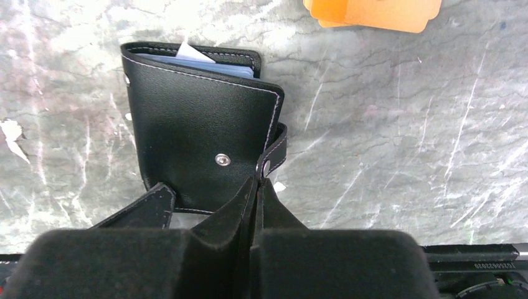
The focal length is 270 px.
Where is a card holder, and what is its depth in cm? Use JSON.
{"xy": [206, 112], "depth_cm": 14.1}
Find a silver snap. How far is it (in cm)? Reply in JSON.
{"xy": [222, 160], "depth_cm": 16.0}
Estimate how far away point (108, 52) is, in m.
0.14
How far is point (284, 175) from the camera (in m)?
0.19
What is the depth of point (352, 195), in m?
0.20
